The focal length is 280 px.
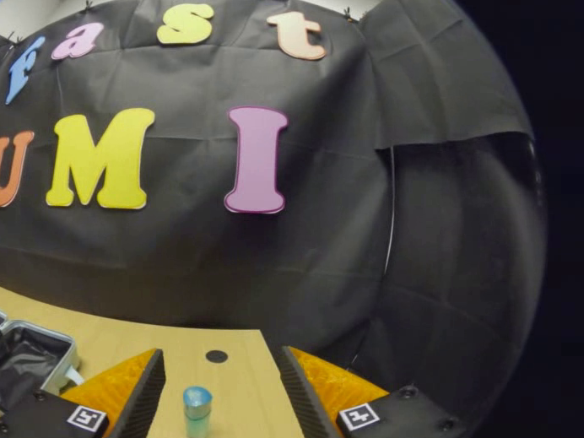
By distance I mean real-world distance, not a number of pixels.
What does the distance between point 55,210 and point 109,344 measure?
0.48 m

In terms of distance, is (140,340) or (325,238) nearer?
(140,340)

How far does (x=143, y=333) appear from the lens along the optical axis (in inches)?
24.64

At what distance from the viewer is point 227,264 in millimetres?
738

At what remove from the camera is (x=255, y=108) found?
2.406ft

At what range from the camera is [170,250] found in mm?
683

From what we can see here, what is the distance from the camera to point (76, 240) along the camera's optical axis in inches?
24.02

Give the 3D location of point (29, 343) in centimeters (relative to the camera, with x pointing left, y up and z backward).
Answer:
(54.5, -29.2, -32.7)

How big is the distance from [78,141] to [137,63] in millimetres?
341

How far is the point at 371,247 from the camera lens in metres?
0.90

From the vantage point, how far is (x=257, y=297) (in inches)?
30.36

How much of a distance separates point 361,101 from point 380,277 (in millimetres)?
690

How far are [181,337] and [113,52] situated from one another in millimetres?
1066

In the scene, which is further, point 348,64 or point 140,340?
point 348,64

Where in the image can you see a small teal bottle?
[196,416]

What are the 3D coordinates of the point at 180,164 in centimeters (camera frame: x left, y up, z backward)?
(28.7, 17.4, -68.6)

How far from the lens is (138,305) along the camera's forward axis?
2.198 feet
